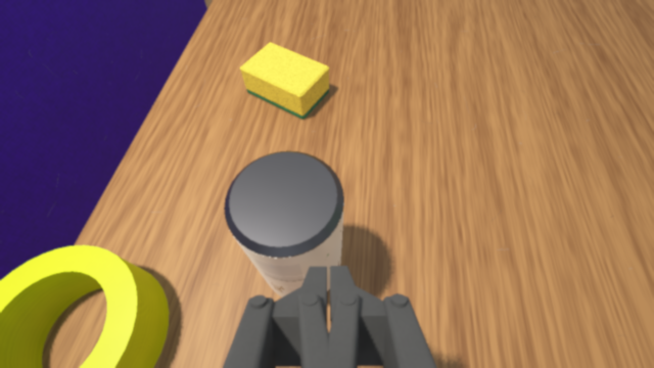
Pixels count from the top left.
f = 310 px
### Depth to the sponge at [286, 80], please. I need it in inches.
13.3

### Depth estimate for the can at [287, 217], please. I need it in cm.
16.1

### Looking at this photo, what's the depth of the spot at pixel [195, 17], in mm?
995

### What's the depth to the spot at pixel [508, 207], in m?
0.297

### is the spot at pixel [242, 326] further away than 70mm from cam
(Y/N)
Y

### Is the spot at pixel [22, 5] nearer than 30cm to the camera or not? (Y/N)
N

